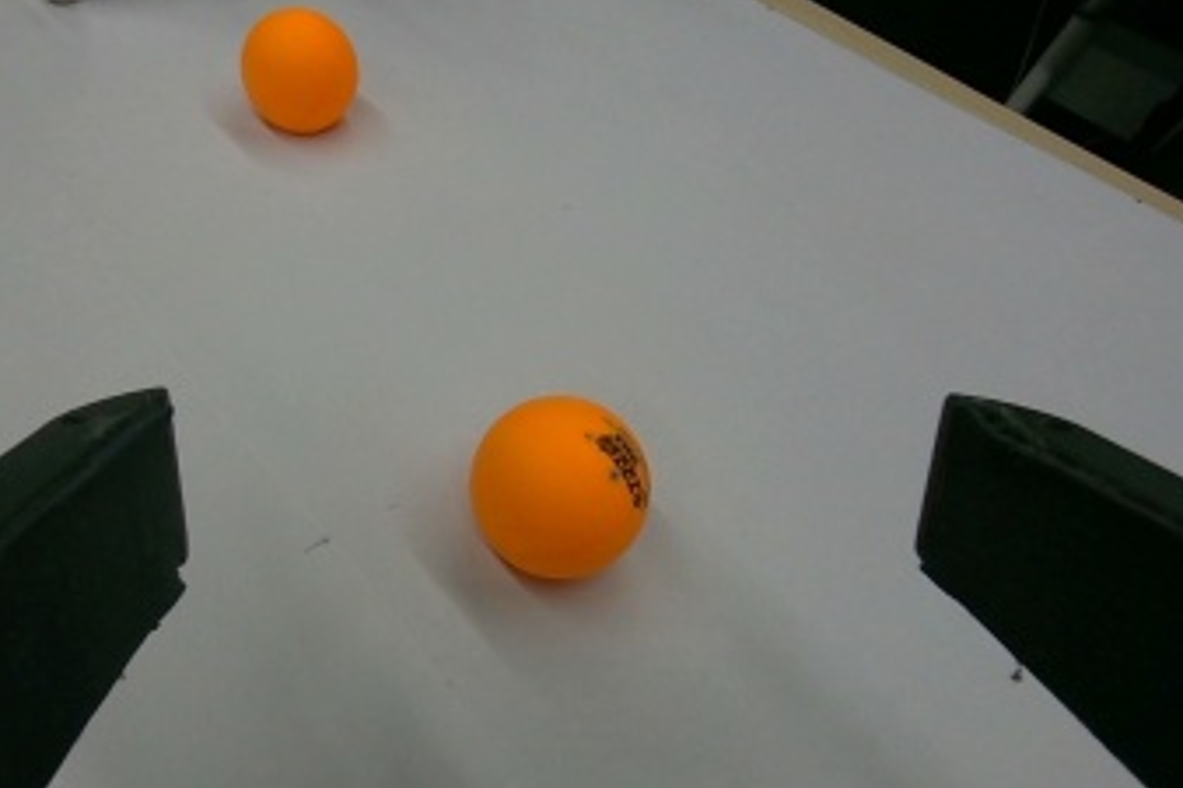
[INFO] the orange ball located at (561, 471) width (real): 4 centimeters
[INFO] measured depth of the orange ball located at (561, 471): 15 centimeters
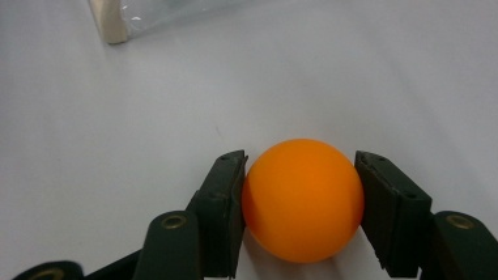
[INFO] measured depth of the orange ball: 7 centimeters
